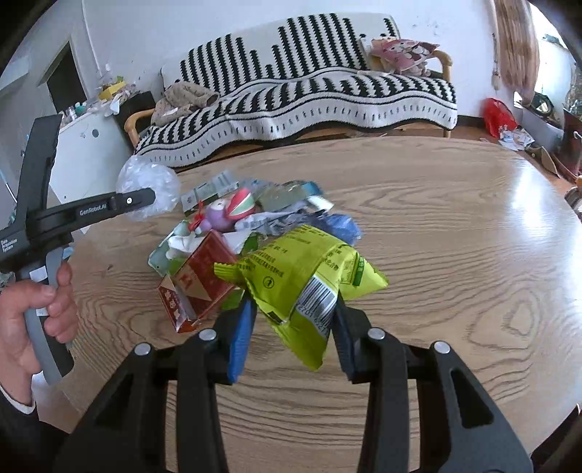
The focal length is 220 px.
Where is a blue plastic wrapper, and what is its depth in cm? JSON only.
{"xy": [340, 225], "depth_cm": 19.3}
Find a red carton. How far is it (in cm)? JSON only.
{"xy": [192, 294], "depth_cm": 17.8}
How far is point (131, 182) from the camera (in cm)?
17.4
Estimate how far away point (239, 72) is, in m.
1.04
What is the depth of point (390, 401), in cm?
4.6
